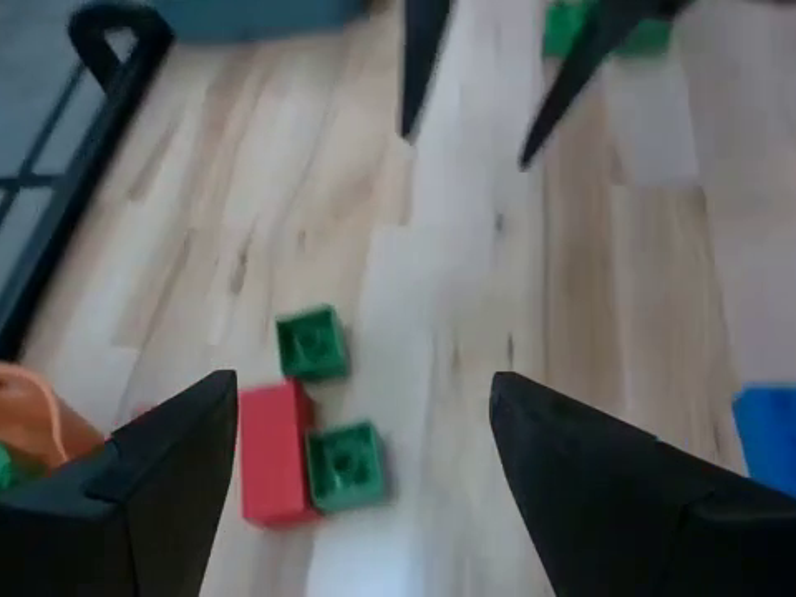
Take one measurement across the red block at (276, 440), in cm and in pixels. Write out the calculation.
Real span ≈ 6.1 cm
Endpoints: (273, 386), (281, 524)
Apparent span = √((281 - 273)² + (524 - 386)²) = 138 px
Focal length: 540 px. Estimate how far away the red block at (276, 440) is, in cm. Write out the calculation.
Distance = focal length · real span / apparent span = 540 · 6.1 / 138 = 23.9 cm
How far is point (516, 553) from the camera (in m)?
0.222
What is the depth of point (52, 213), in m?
0.398
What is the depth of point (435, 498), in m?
0.241
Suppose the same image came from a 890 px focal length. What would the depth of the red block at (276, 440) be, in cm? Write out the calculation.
Distance = focal length · real span / apparent span = 890 · 6.1 / 138 = 39.3 cm
